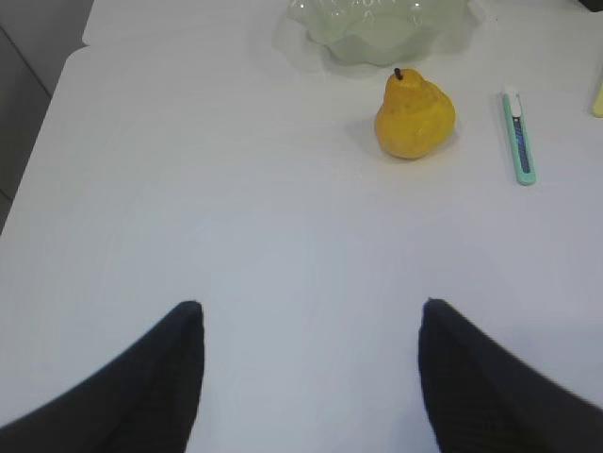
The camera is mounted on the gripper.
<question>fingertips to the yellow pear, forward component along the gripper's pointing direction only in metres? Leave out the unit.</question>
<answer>0.316</answer>
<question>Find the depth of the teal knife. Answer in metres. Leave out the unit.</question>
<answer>0.450</answer>
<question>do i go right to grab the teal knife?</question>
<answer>yes</answer>
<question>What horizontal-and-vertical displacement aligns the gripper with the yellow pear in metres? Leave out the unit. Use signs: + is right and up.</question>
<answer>+0.096, +0.002</answer>
